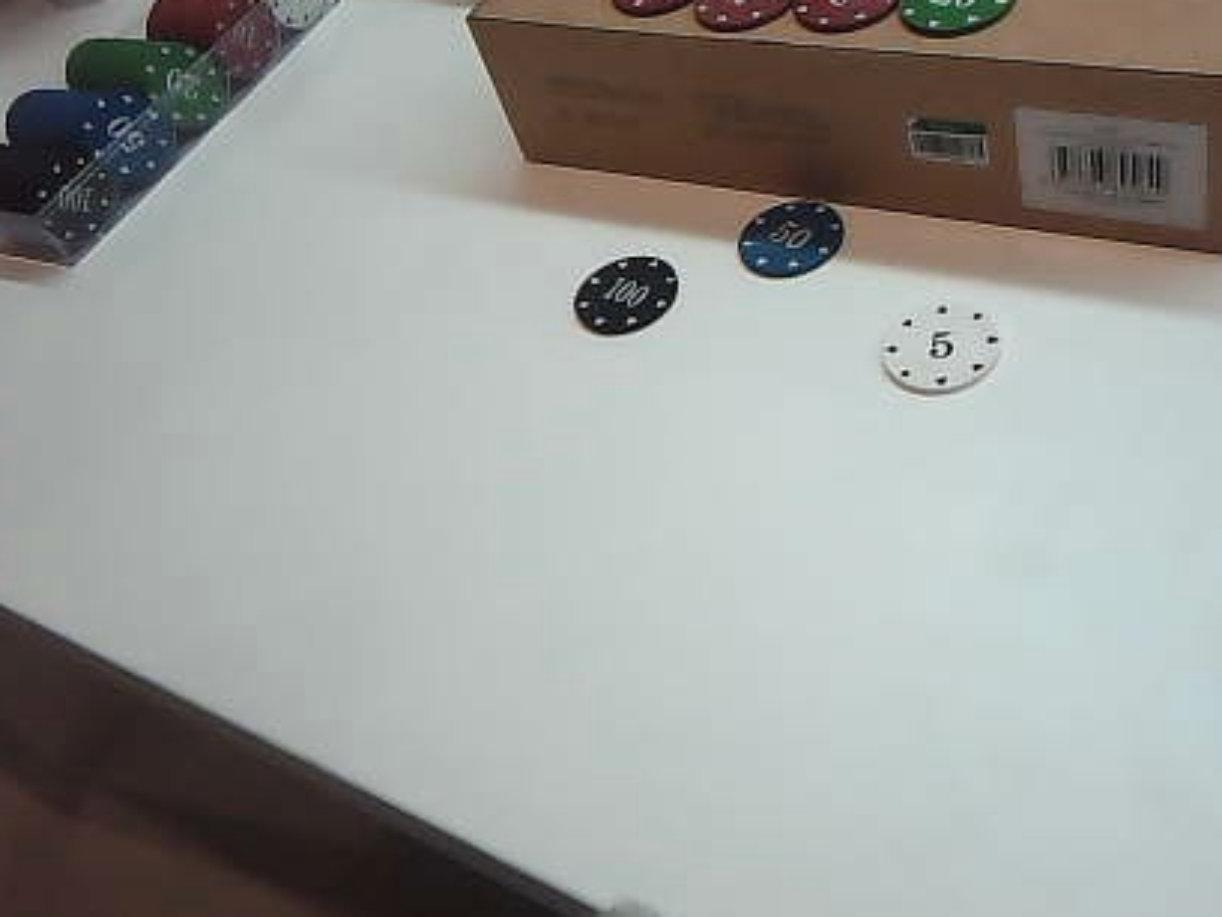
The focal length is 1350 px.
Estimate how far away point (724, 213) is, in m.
0.510
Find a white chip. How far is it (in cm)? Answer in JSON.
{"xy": [945, 347], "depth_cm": 43.5}
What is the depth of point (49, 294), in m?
0.579
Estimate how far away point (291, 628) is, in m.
0.420
